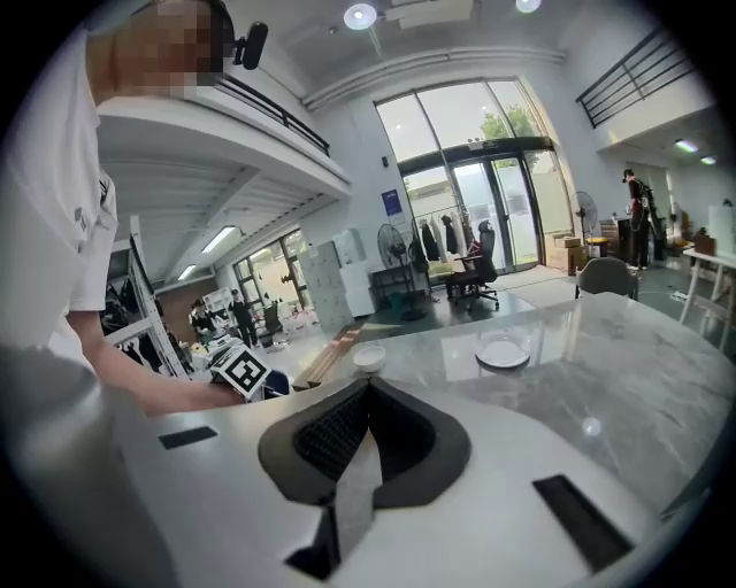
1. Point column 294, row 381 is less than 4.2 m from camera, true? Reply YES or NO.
YES
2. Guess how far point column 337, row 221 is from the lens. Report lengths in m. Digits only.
3.47
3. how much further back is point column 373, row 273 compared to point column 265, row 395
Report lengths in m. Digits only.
3.12
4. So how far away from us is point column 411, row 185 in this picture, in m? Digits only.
3.06
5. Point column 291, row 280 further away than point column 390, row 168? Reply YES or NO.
YES
